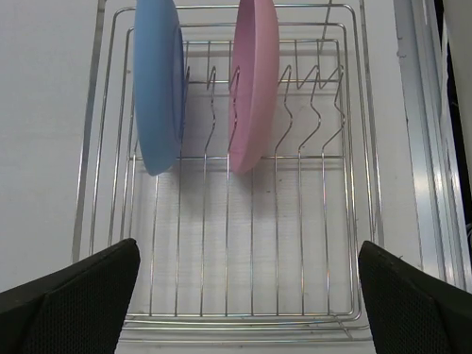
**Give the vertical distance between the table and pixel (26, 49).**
0.0 cm.

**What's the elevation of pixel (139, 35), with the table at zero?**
19.9 cm.

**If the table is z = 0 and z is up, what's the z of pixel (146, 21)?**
19.7 cm.

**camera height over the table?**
47.0 cm.

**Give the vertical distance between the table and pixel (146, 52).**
19.6 cm.

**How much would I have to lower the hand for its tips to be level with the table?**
32.0 cm.

